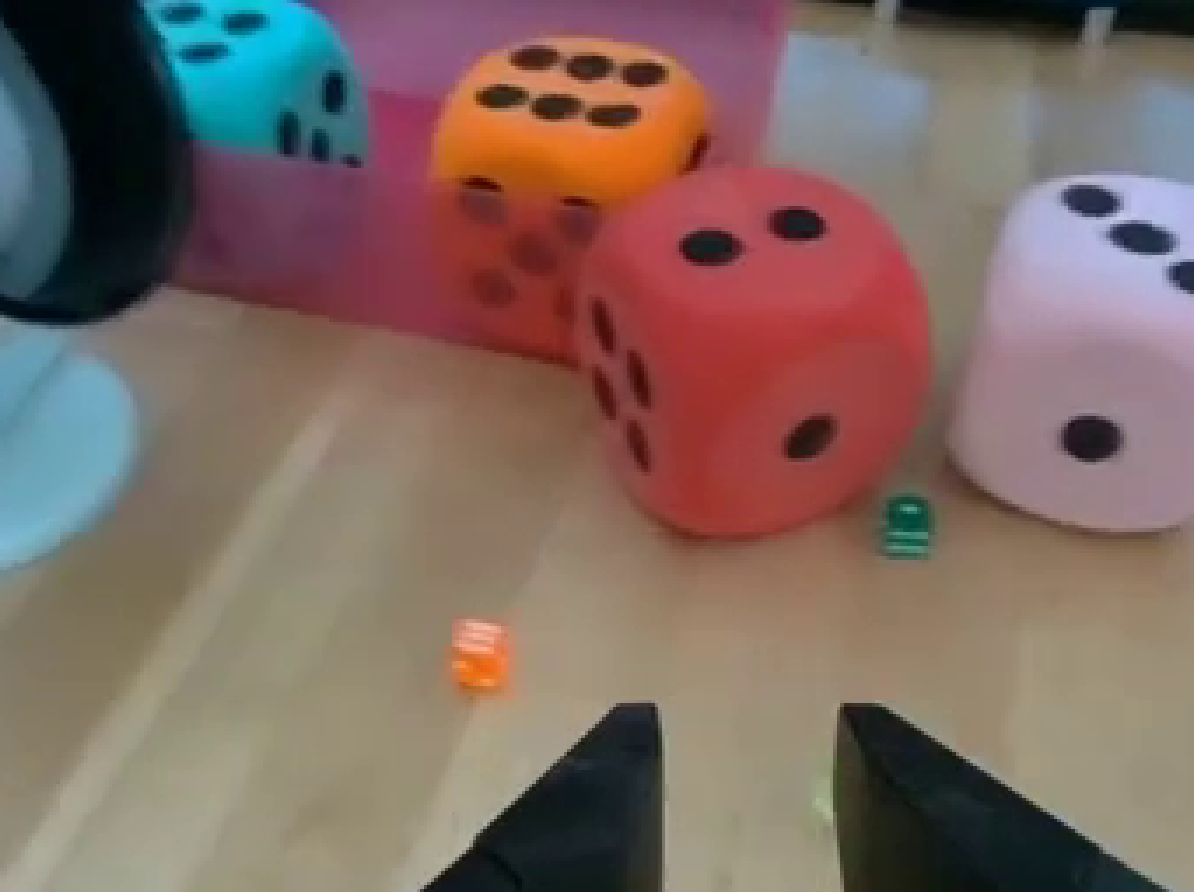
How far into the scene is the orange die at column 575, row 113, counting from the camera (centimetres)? 39.4 cm
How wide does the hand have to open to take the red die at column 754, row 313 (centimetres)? 10.2 cm
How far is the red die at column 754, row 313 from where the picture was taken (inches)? 12.2 in
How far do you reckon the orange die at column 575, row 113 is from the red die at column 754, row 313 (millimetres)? 132 mm
